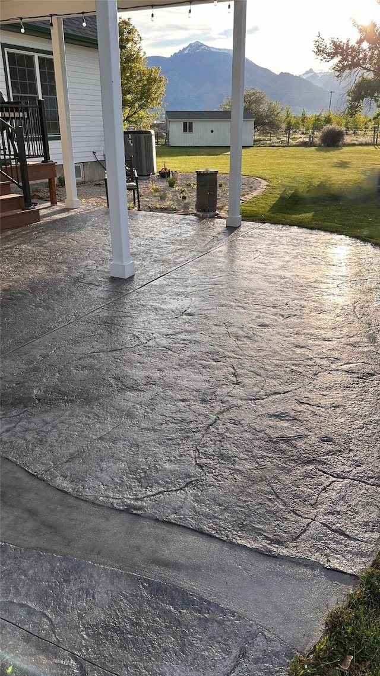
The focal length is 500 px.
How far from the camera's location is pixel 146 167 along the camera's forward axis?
44.4 ft

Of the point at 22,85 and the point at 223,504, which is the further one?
the point at 22,85

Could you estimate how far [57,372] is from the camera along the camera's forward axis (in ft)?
10.9

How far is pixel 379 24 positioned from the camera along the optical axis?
55.8 ft

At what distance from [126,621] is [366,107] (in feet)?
70.8

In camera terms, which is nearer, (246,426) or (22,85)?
(246,426)

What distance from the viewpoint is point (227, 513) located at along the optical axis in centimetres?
208

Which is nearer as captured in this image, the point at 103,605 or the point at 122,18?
the point at 103,605

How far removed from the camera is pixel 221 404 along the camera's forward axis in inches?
114

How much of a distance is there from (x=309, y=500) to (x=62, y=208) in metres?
7.96

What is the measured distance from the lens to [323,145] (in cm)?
3052

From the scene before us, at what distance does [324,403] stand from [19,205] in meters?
6.36

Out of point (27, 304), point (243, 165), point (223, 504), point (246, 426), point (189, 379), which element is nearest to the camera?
point (223, 504)

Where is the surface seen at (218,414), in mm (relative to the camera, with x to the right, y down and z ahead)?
(162, 429, 2793)

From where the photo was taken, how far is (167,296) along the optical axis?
473 centimetres

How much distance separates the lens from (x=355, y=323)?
4.09 m

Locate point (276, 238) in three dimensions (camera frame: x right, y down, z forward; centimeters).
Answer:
(122, -140, 697)

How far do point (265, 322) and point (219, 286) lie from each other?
3.40 ft

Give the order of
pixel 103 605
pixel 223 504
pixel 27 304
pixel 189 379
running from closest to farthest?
1. pixel 103 605
2. pixel 223 504
3. pixel 189 379
4. pixel 27 304

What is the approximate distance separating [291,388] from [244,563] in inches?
55.1

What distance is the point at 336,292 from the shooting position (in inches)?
190

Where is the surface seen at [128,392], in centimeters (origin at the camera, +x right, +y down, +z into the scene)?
(-38, 33, 304)

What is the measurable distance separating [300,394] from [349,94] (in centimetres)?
1859
